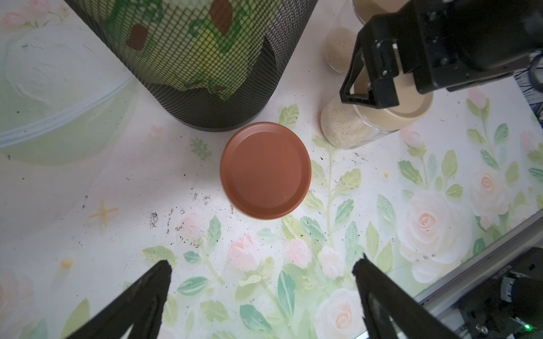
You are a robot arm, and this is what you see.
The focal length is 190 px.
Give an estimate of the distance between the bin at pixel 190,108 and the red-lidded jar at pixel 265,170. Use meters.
0.126
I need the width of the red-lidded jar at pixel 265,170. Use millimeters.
79
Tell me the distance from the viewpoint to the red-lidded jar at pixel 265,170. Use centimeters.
16.4
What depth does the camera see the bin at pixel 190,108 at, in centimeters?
22.4
